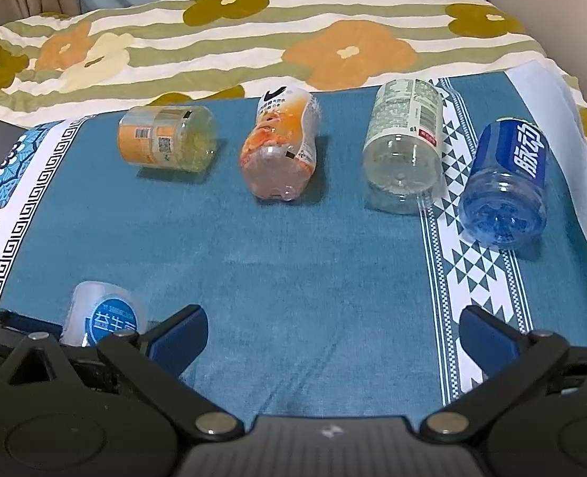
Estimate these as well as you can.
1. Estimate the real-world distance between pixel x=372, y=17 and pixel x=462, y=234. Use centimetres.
80.9 cm.
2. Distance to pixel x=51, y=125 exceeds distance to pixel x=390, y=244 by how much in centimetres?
18.4 cm.
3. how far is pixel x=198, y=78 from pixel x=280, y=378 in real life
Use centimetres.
74.5 cm.
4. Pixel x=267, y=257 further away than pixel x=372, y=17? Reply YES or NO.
NO.
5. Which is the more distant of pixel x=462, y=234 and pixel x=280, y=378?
Pixel x=462, y=234.
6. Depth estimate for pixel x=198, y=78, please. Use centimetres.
80.9 cm.
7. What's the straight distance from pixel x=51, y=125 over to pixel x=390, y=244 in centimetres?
49.0 cm.
